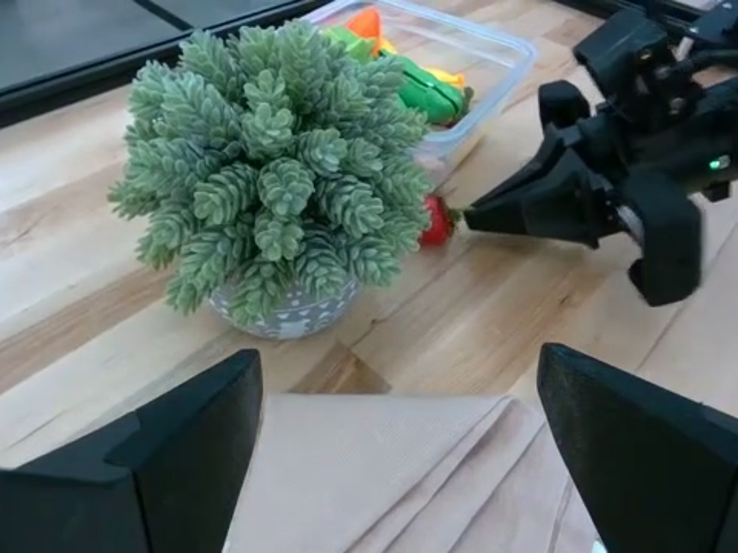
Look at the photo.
> Which horizontal direction does the container @ (437, 39) take toward the plant in this image, right or left?
left
> Is the plant too wide to go between the gripper's fingers at their full opening of 0.06m? Return a boolean.
true
> In image coordinates, must the plant move up or down to reach the container @ (437, 39)?
up
> With the camera as the reference point, is the container @ (437, 39) closer or farther than the plant?
farther
